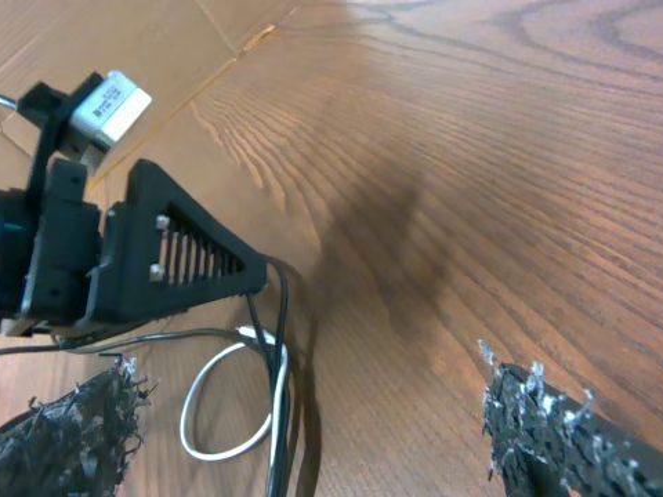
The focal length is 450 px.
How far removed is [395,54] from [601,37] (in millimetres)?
198

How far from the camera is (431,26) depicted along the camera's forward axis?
1.485 ft

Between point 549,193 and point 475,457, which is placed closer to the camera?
point 475,457

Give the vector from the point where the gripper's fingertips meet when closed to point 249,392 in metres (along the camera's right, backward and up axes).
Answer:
(-0.042, -0.172, -0.052)

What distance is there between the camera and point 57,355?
0.432m

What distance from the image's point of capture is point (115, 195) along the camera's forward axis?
0.665 metres

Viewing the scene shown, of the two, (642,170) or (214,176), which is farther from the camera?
(214,176)

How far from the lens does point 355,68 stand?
1.600 feet

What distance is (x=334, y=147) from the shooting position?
0.400 m

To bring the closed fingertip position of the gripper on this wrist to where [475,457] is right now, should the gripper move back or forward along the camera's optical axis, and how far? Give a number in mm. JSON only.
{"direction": "forward", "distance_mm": 88}

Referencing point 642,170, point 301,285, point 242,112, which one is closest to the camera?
point 642,170

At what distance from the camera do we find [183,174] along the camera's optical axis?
560 mm

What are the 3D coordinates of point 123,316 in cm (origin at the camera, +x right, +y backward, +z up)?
(-7.4, -15.5, -2.4)

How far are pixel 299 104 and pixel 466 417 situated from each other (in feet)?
1.317

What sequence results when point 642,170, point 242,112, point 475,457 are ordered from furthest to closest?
point 242,112
point 642,170
point 475,457

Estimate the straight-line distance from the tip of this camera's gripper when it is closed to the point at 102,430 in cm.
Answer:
3.8

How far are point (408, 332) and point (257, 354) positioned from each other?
102mm

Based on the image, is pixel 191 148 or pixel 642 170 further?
pixel 191 148

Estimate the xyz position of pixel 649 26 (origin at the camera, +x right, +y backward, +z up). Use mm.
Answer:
(196, -290, 137)

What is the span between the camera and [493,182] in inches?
10.75

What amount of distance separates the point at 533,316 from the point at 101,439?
0.605ft

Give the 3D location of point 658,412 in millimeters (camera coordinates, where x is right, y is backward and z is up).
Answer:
(113, -164, -57)

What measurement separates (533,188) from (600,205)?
3.6 cm

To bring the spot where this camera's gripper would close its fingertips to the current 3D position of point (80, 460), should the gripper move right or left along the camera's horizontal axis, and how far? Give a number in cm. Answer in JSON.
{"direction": "left", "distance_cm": 3.7}

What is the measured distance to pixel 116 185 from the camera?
2.271 feet

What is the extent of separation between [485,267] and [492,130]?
4.47 inches

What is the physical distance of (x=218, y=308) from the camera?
337mm
